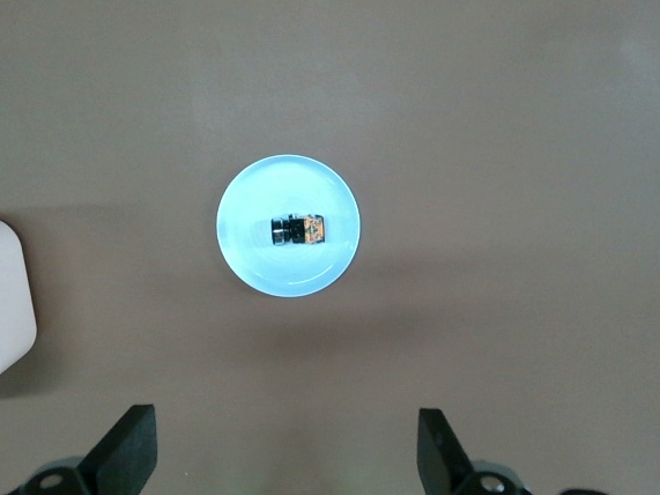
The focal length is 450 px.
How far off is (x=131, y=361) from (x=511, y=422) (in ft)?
1.837

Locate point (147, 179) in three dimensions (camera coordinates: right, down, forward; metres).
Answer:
(-0.237, -0.087, 0.574)

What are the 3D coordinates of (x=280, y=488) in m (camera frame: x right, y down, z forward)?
(-0.075, 0.363, 0.661)

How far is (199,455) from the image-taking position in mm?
645

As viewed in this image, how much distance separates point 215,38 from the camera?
55.1 centimetres

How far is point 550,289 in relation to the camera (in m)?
0.630

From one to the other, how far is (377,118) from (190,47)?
249 mm

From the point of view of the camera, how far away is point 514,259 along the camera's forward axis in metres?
0.620

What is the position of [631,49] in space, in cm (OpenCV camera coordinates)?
(38.7, -25.4, 58.2)

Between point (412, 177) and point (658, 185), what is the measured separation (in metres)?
0.339

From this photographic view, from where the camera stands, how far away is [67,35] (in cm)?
54.0

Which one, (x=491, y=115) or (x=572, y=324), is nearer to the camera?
(x=491, y=115)

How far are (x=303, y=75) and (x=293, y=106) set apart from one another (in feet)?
0.132

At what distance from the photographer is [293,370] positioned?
0.630 metres

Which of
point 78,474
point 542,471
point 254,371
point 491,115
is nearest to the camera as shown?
point 78,474

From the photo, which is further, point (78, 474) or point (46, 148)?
point (46, 148)

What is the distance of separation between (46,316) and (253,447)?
343 millimetres

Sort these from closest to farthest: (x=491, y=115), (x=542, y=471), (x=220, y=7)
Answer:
(x=220, y=7), (x=491, y=115), (x=542, y=471)

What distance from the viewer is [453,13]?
0.562 meters

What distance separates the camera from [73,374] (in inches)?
24.12

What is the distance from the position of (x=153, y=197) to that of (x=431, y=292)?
39.5 centimetres

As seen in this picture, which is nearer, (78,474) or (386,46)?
(78,474)

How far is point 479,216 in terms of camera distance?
1.993ft
